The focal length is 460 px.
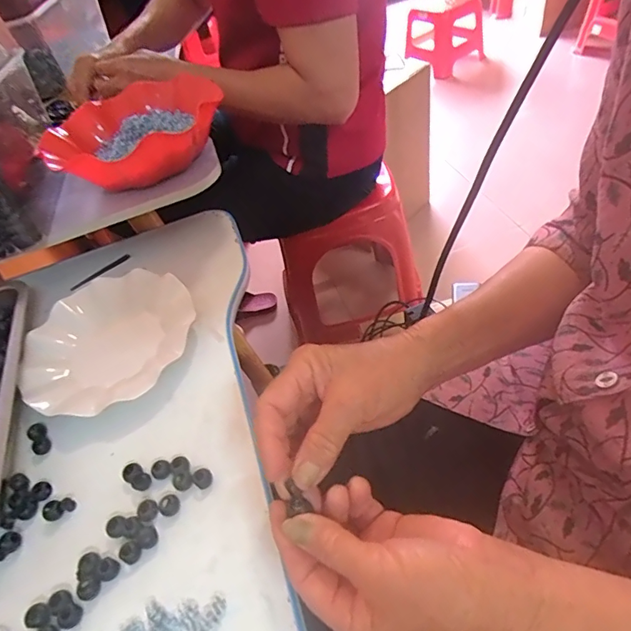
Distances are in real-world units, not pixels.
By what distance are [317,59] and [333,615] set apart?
0.629 metres

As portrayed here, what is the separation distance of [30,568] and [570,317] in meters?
0.445

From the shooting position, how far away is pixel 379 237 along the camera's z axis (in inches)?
38.10

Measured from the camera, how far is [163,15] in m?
0.895

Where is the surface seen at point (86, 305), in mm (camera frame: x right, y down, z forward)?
(-258, -11, 514)

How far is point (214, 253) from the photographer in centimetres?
56.2

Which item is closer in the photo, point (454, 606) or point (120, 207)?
point (454, 606)

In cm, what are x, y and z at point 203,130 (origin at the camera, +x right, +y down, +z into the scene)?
(-13.6, -22.3, 55.3)

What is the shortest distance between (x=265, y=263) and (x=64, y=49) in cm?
66.1

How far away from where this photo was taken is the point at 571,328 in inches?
12.88

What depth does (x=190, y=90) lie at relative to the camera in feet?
1.998

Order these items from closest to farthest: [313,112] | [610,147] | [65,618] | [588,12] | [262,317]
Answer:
1. [610,147]
2. [65,618]
3. [313,112]
4. [262,317]
5. [588,12]

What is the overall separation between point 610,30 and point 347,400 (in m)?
2.533

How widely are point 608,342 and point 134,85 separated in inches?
24.76

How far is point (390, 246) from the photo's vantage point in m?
0.999

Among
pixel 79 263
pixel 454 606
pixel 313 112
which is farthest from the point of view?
pixel 313 112

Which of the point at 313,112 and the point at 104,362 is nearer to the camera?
the point at 104,362

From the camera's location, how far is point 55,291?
1.841 feet

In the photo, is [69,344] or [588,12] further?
[588,12]

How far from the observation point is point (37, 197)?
552 mm

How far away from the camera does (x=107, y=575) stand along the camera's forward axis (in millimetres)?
329

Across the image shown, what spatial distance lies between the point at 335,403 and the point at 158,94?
574mm

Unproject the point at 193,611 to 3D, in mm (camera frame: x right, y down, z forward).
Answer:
(-82, 199, 307)
